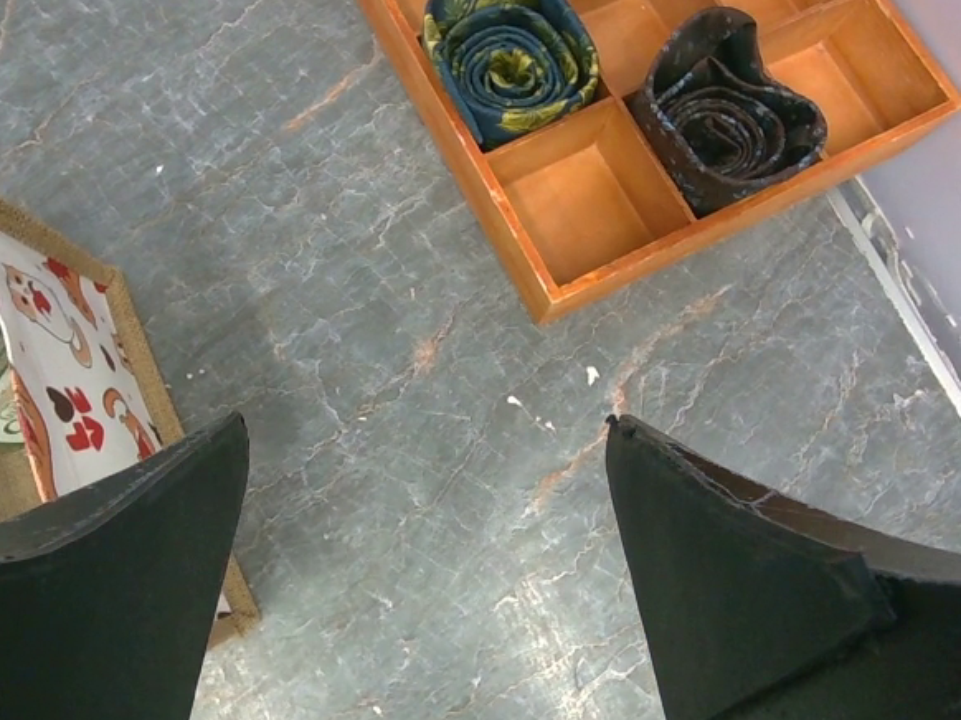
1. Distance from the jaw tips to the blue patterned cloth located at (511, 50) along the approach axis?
Approximately 28.8 cm.
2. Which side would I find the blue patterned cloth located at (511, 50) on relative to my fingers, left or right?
The answer is right.
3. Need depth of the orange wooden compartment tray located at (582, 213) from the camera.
Close to 38.3 cm.
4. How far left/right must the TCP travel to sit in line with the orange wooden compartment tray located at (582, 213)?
Should be 9.2 cm to the right.
